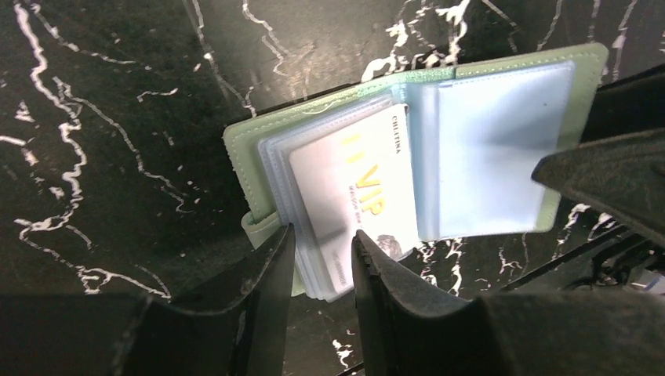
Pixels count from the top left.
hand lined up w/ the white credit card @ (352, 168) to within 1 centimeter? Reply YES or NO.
NO
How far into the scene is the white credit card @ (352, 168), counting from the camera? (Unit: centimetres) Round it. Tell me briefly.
Its depth is about 15 centimeters.
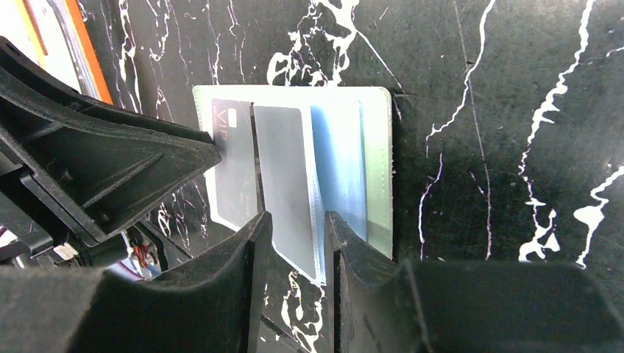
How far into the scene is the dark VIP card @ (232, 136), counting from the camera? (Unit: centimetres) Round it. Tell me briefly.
Its depth is about 20 centimeters.
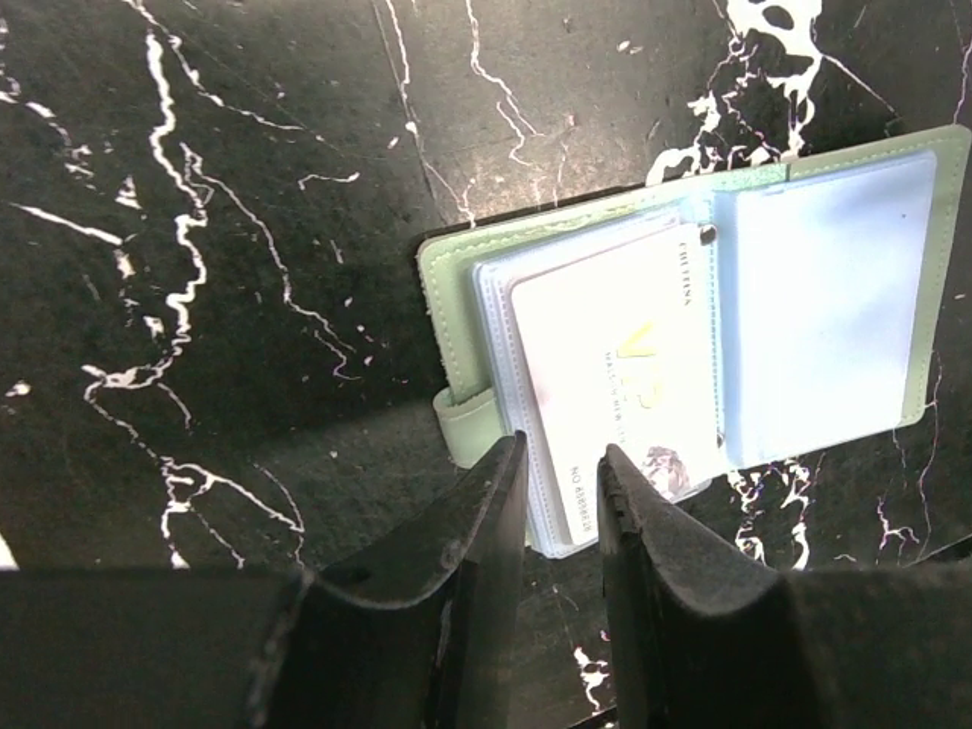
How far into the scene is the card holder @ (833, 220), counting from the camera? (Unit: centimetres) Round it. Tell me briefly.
Its depth is about 18 centimeters.
